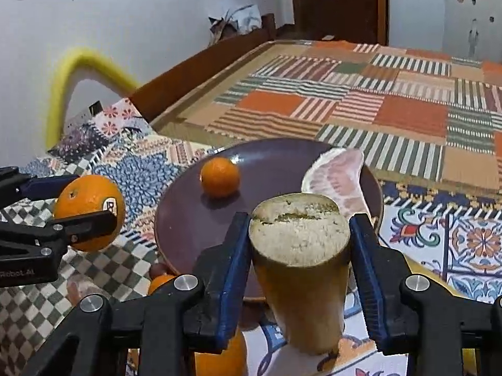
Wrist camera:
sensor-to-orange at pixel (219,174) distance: 27.8 cm
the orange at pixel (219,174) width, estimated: 3.6 cm
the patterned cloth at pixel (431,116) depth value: 76.1 cm
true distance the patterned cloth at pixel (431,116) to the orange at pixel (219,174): 64.1 cm
